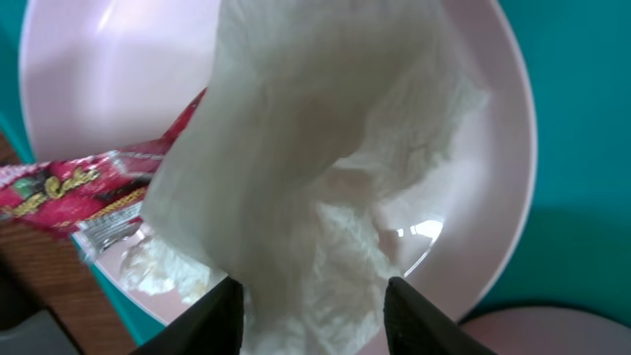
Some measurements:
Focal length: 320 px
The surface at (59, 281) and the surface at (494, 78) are 26.2 centimetres apart.
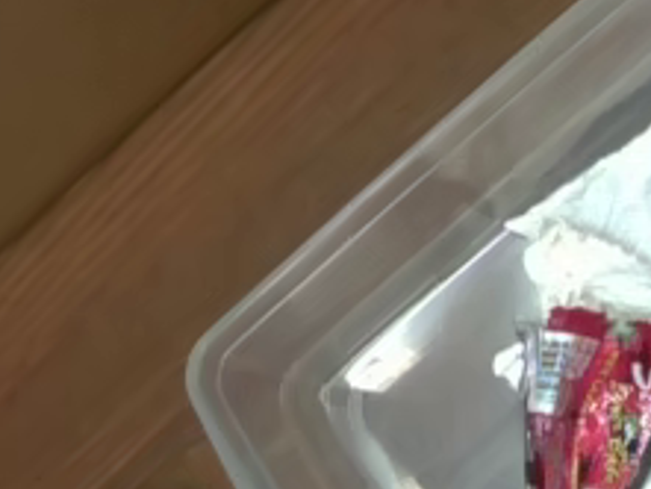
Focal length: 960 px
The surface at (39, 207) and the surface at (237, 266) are 13.8 centimetres apart.
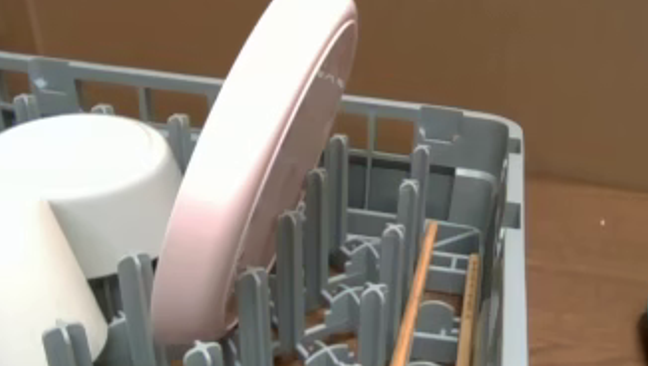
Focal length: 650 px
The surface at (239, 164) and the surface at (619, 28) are 42.7 centimetres apart.
